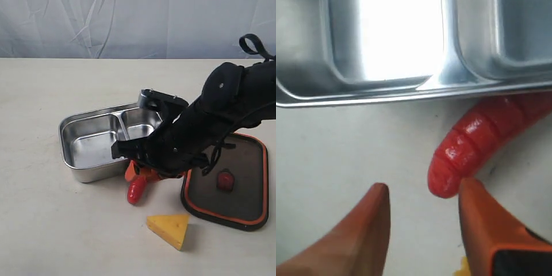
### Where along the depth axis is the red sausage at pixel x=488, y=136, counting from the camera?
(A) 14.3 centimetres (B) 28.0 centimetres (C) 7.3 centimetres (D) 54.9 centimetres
(A)

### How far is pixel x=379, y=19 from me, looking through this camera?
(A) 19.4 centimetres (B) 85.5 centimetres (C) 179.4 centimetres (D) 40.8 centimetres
(A)

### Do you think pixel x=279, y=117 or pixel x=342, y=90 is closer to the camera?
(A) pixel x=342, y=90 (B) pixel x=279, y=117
(A)

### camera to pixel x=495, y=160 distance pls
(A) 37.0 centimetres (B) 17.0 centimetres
(B)

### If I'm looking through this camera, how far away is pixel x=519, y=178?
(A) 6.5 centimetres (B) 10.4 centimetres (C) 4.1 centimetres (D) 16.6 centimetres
(D)

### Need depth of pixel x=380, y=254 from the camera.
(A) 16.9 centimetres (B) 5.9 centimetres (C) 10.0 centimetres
(C)

